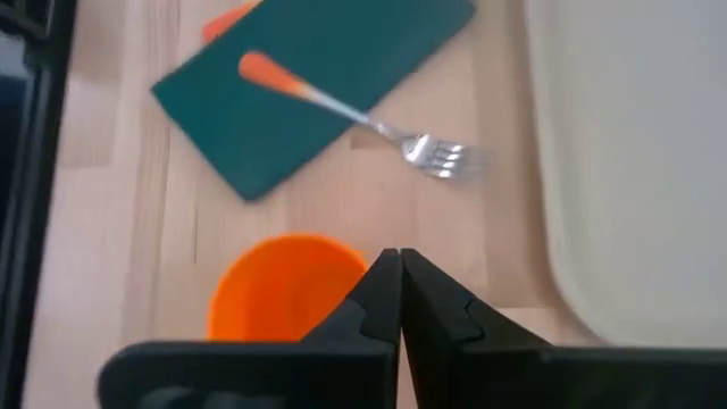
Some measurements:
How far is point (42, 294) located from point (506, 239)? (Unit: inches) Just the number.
12.5
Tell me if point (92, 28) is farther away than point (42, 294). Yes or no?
yes
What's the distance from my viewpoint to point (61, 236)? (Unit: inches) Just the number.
10.3
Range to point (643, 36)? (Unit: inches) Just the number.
10.2
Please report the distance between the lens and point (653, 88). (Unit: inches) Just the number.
9.8
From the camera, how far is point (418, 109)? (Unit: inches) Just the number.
10.2
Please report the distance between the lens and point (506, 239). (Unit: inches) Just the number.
9.3
